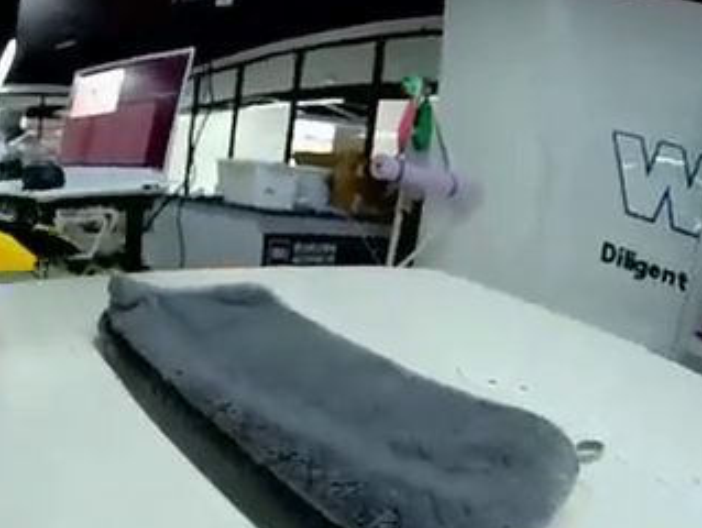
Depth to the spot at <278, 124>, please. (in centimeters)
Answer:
It's roughly 482 cm from the lens.
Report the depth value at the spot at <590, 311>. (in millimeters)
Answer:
Maybe 2349 mm.
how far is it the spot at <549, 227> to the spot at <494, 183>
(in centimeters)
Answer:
40 cm or so.
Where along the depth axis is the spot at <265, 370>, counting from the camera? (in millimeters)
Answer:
Around 286 mm.
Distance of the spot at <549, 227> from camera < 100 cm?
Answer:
no
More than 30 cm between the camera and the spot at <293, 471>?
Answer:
no
